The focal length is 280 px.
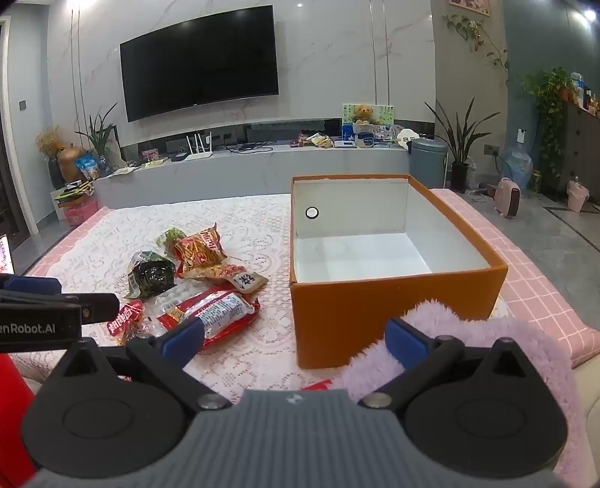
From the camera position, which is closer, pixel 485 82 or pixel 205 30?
pixel 205 30

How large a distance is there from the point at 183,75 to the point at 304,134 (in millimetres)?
1035

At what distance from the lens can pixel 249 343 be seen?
0.320 m

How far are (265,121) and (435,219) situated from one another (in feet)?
6.066

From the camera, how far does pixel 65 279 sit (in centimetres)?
44.9

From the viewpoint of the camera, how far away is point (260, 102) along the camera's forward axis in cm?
183.2

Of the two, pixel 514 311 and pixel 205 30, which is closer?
pixel 514 311

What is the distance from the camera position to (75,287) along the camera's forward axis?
42.4cm

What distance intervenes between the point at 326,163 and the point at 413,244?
146.0cm

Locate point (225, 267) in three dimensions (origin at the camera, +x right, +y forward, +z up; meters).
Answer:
(-0.104, 0.403, -0.020)

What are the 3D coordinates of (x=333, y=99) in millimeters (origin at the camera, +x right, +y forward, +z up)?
(267, 1814, 1109)

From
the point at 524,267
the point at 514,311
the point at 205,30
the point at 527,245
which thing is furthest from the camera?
the point at 205,30

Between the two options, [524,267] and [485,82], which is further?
[485,82]

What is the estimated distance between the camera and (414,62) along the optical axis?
160.8 centimetres

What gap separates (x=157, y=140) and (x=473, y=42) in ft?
9.001

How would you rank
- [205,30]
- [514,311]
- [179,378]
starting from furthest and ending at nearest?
[205,30] → [514,311] → [179,378]

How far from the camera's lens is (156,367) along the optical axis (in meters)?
0.068

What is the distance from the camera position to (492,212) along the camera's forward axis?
1.566 meters

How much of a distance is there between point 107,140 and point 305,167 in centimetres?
175.0

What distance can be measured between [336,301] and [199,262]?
282 mm

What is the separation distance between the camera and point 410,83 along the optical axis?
1.699 meters

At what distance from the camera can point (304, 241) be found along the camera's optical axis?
0.515 metres

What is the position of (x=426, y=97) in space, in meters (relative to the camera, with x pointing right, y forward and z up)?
(0.986, 1.747, 1.183)
